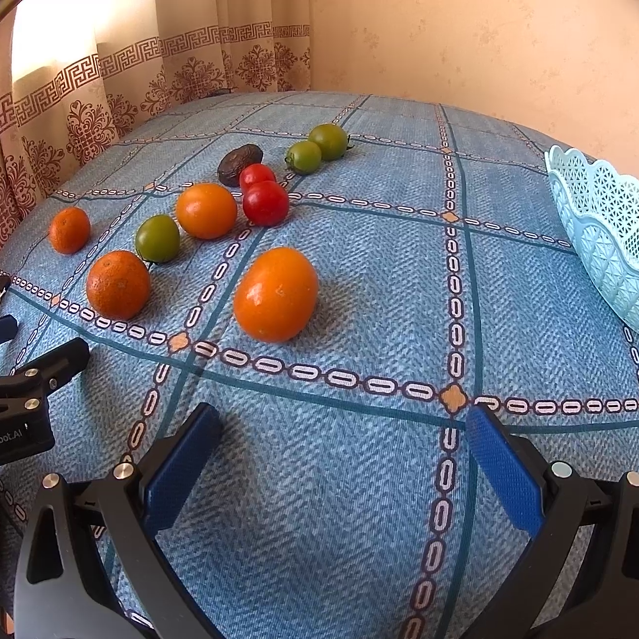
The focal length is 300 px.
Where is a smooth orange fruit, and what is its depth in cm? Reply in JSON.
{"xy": [276, 294], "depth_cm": 11.1}
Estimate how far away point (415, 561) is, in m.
0.079
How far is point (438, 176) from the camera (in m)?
0.223
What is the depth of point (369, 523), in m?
0.089
